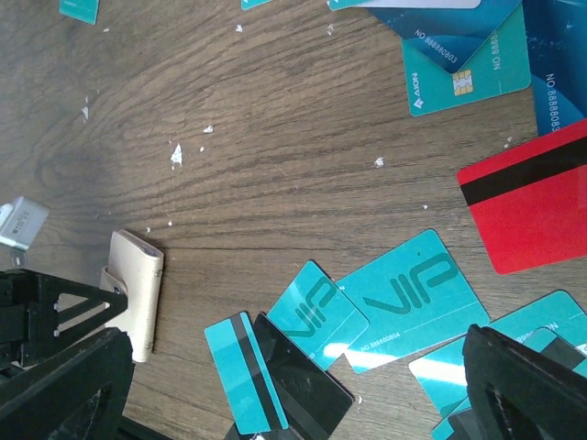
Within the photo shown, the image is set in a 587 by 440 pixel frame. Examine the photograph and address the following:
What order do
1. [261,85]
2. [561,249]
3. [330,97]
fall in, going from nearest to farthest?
[561,249] < [330,97] < [261,85]

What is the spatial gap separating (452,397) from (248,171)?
0.18 metres

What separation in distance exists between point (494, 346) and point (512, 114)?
0.12 m

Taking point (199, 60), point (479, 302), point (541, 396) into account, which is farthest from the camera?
point (199, 60)

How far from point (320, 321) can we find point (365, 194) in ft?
0.28

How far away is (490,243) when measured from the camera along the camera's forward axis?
171 mm

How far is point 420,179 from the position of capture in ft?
0.62

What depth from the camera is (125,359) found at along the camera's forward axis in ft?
0.30

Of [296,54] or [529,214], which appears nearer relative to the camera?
[529,214]

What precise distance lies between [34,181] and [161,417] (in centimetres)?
35.1

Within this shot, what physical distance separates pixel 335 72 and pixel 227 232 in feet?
0.44

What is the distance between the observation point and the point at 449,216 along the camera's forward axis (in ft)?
0.59

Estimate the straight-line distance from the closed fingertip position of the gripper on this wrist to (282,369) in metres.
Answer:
0.17

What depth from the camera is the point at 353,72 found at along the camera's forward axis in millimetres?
205

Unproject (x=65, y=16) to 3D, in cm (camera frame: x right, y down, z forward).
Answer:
(-25.2, -22.8, 39.5)

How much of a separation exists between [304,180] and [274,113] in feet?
0.17

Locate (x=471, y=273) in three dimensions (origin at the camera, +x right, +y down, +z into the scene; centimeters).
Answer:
(8.9, 2.7, 17.6)

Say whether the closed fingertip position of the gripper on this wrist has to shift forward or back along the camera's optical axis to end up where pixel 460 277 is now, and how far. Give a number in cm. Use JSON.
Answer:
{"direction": "forward", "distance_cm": 8.4}

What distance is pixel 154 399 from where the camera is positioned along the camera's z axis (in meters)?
0.34

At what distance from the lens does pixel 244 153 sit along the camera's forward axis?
257 millimetres

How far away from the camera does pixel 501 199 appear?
6.56 inches

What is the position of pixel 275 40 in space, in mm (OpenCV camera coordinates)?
(-11, -118, 235)

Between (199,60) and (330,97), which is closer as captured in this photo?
(330,97)

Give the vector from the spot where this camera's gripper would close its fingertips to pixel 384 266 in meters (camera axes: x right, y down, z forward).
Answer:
(0.051, -0.008, 0.106)

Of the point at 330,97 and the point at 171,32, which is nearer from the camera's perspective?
the point at 330,97

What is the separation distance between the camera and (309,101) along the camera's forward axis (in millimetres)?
223

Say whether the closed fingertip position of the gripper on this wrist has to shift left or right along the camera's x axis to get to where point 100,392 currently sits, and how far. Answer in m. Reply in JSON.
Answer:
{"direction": "left", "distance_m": 0.045}
